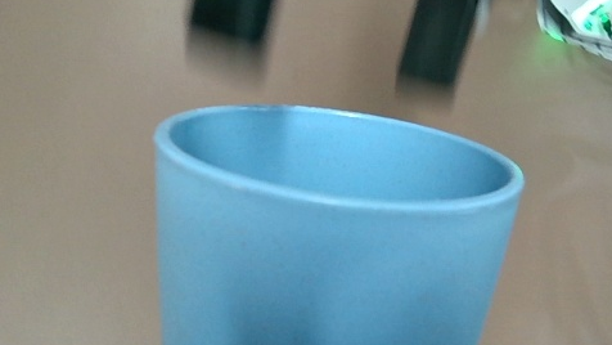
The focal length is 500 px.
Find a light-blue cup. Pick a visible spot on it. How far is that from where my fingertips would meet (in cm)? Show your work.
Where the fingertips would meet: at (322, 342), depth ≈ 16.4 cm
Light-blue cup: at (333, 241), depth ≈ 7.8 cm
Forward = object depth - fingertip depth = 7.8 - 16.4 = -8.6 cm
Right of the fingertips ≈ 0.7 cm
Down from the fingertips ≈ -4.9 cm
Total distance = √(forward² + right² + down²) = √((-8.6)² + 0.7² + (-4.9)²) = 9.9 cm
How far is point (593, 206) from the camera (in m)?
0.708
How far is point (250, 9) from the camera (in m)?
0.142
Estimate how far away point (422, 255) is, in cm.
8.2
